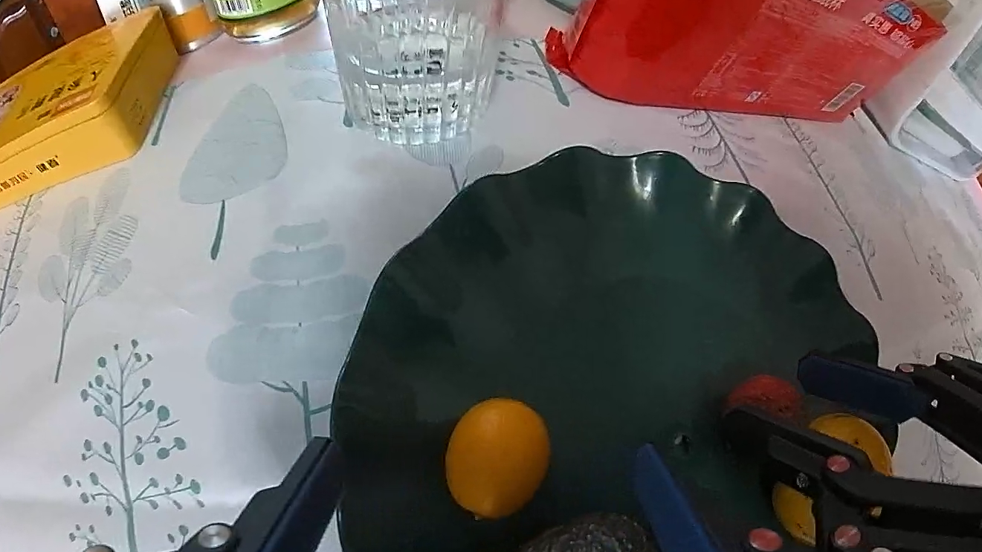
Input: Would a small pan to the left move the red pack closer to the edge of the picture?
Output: Yes.
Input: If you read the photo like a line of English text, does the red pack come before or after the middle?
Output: After.
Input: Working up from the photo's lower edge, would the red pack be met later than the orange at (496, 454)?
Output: Yes.
